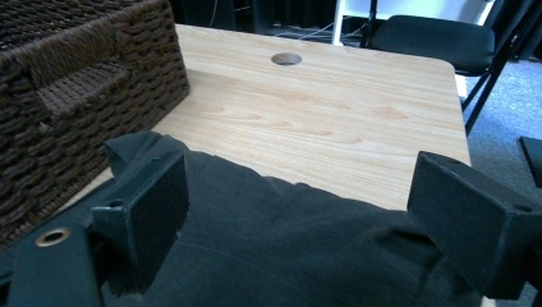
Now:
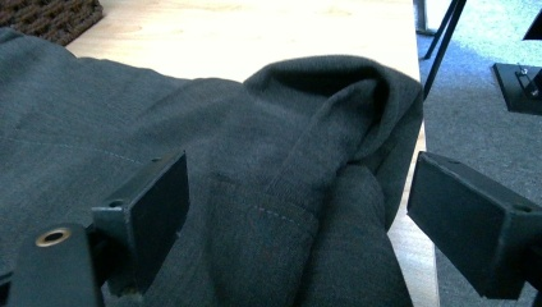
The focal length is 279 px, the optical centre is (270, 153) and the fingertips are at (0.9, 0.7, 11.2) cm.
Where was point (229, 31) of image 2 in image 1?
[300, 122]
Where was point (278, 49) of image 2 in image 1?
[343, 151]
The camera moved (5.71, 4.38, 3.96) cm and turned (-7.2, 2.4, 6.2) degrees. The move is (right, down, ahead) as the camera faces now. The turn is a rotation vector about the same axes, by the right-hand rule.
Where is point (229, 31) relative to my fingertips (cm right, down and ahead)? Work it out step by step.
Match in image 1: (300, 122)
Lens distortion: small
Without the rotation = (300, 122) rotated by (7.2, -2.4, -6.2) degrees = (283, 84)
Disparity in x = 283 - 229 = 54 px
Pixels from centre = 283 - 270 = 13 px
Depth = (focal length · move right - pixels from centre · move ahead) / disparity = (279 · 5.71 - 13 · 3.96) / 54 = (1593.09 - 51.48) / 54 = 1541.61 / 54 = 28.5 cm
Right of the camera = (x - centre x) · depth / focal length = (229 - 270) · 28.5 / 279 = -4.2 cm
Down from the camera = (y - centre y) · depth / focal length = (31 - 153) · 28.5 / 279 = -12.5 cm
Offset = (right, down, depth) - fingertips = (-4.2, -12.5, 28.5) - (0.9, 0.7, 11.2) = (-5.1, -13.2, 17.3) cm
Would closing now pinch that exact spot? no
